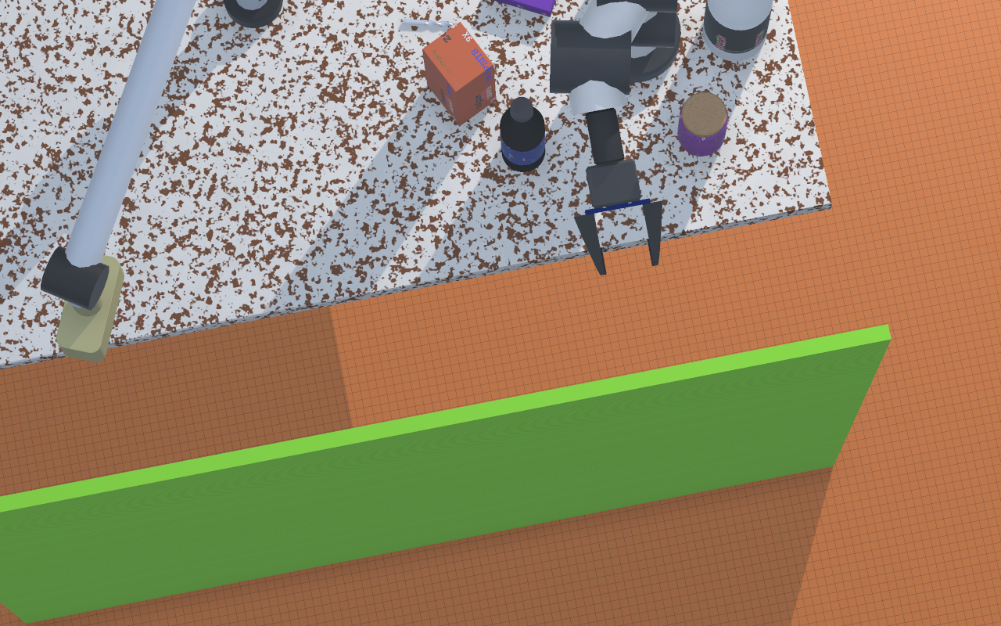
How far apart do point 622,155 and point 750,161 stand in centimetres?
24.7

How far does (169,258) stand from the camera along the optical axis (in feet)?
16.41

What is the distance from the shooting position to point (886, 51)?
5.87m

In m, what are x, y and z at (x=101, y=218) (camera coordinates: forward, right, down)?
(4.615, -0.501, -0.118)

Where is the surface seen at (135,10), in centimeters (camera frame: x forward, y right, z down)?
(507.1, -50.3, -41.7)

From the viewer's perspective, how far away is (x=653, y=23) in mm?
4872

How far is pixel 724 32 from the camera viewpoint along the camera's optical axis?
4.92 metres

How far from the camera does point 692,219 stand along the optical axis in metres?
5.00

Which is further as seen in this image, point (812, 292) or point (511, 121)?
point (812, 292)

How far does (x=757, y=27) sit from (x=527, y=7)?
340mm

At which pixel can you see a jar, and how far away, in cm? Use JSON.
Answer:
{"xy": [702, 124], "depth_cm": 490.9}

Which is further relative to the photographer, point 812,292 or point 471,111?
point 812,292

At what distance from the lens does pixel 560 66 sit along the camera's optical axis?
15.765 feet

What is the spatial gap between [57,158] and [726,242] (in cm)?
124.5

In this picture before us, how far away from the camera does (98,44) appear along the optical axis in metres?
5.06

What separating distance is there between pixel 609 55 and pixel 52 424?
1387mm

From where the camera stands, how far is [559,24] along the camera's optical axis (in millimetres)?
4825
